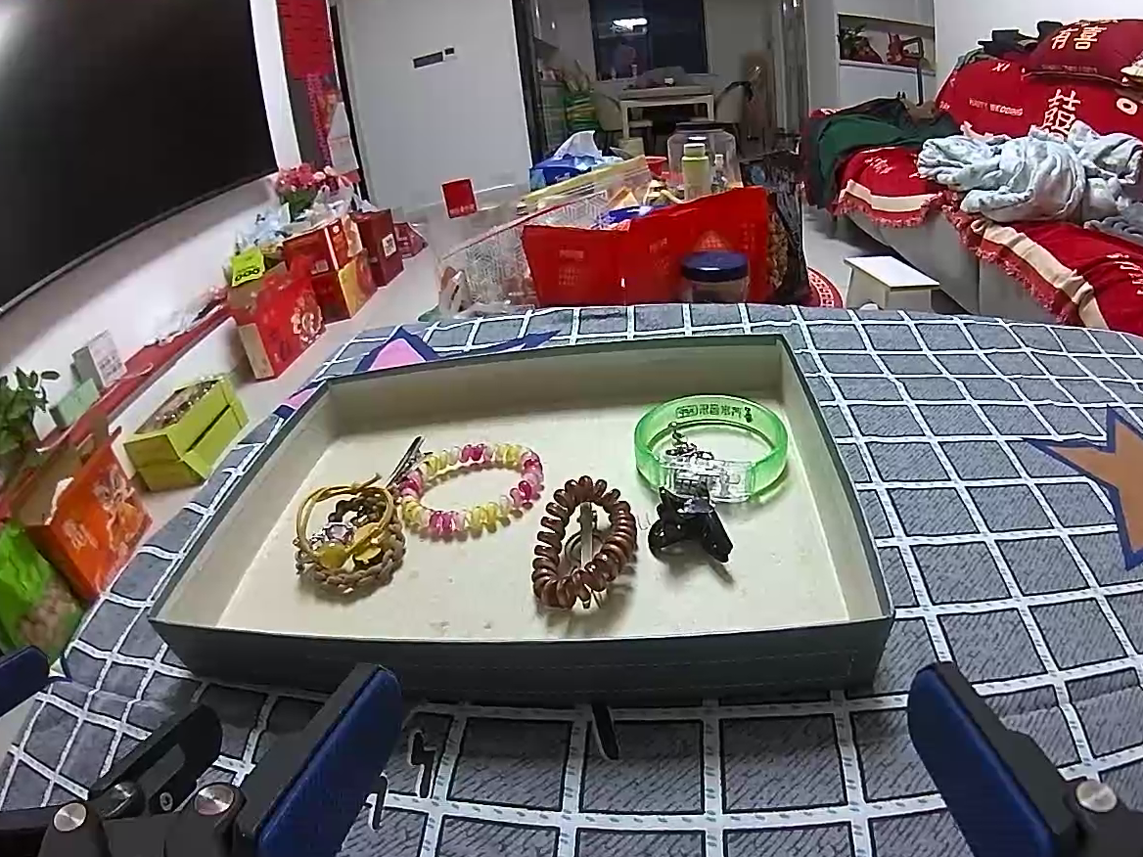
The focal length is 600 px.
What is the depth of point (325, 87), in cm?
261.5
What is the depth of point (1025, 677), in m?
0.183
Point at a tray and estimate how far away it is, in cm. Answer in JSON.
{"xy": [448, 592], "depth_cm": 23.8}
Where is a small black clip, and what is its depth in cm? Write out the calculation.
Pixel: (693, 517)
Edge pixels: (655, 522), (725, 529)
Size in pixels = sqrt((725 - 655)^2 + (529 - 522)^2) = 70 px
Physical size ≈ 2.9 cm
Depth = focal length * physical size / size in pixels = 600 * 2.9 / 70 = 24.9 cm
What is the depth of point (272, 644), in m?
0.182
